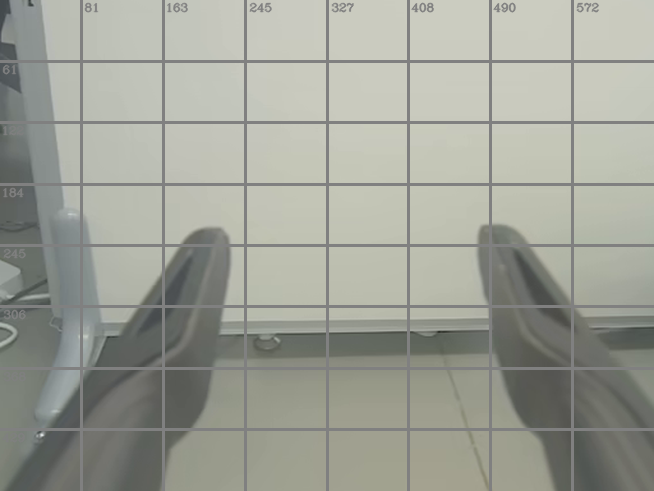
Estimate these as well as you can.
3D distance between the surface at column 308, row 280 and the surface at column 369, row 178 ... 16.4 cm
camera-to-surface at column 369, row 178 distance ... 75.3 cm
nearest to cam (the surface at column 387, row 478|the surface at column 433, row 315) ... The surface at column 387, row 478
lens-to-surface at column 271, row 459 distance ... 76.1 cm
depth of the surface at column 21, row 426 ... 78.2 cm
